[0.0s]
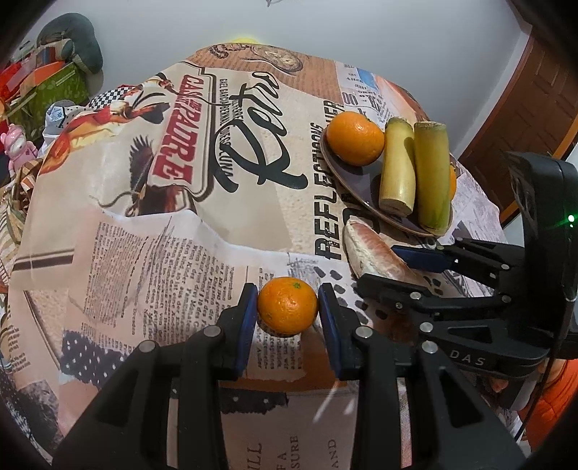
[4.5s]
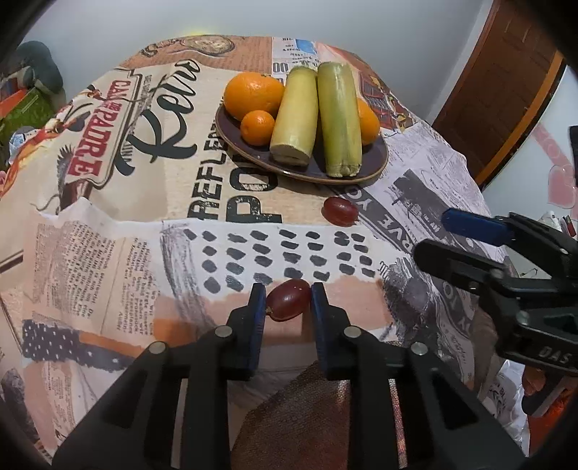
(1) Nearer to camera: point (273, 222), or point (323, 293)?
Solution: point (323, 293)
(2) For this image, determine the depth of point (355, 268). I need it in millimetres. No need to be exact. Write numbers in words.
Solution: one hundred forty-nine millimetres
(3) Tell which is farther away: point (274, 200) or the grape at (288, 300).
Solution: point (274, 200)
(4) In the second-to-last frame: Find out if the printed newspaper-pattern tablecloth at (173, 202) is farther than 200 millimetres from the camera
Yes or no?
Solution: no
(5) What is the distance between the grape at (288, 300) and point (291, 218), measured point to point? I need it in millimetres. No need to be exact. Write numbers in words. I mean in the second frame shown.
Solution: sixty-nine millimetres
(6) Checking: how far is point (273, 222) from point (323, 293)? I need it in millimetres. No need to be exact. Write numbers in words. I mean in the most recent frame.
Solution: seventy-three millimetres
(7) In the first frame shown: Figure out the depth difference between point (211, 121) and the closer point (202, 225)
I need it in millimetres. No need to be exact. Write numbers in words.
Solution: ninety-three millimetres
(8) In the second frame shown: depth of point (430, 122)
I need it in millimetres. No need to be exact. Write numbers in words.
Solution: one thousand seven hundred forty millimetres
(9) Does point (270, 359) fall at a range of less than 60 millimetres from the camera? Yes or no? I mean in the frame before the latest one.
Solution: no
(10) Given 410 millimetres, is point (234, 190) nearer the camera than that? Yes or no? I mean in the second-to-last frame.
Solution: yes
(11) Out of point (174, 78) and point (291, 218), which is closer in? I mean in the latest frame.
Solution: point (291, 218)
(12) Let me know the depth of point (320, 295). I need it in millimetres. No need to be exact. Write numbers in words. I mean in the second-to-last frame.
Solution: one hundred eleven millimetres
